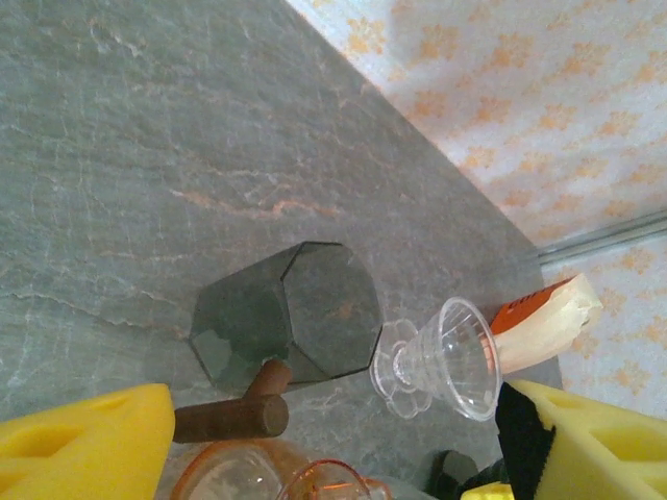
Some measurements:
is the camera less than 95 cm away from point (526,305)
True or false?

true

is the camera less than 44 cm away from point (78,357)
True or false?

true

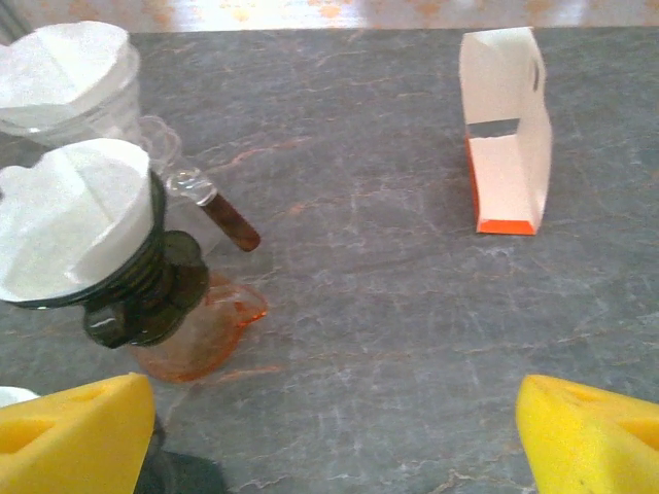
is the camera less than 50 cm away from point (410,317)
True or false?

true

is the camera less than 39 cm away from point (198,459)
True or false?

true

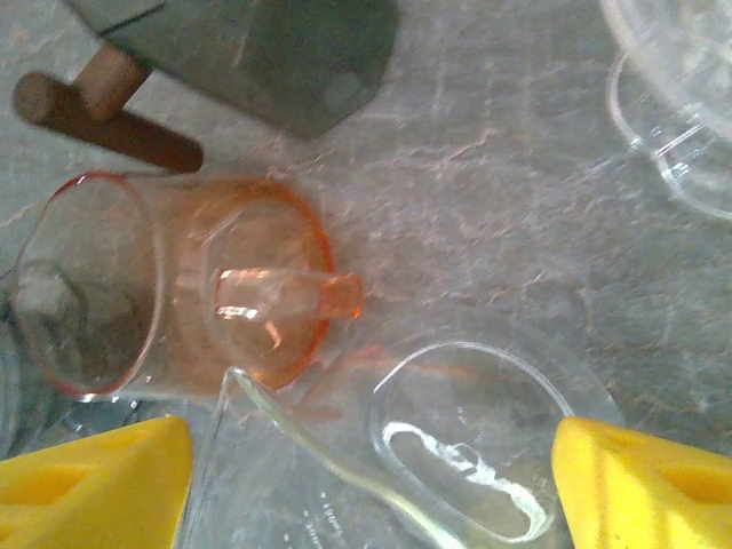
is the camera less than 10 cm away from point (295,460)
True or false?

false

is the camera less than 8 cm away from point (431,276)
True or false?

false

